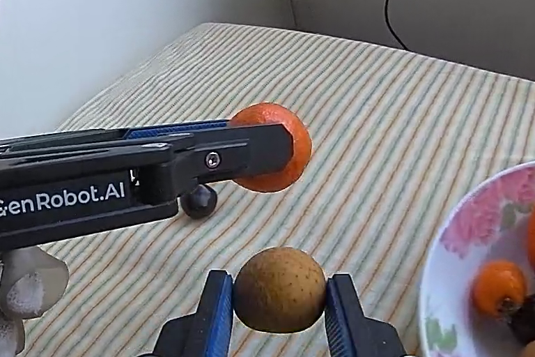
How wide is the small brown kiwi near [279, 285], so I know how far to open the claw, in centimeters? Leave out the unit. 2.5
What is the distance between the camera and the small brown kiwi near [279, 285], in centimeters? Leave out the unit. 10.8
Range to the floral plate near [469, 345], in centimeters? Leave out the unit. 15.6
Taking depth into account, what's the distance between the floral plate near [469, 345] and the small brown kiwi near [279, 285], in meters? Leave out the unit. 0.102
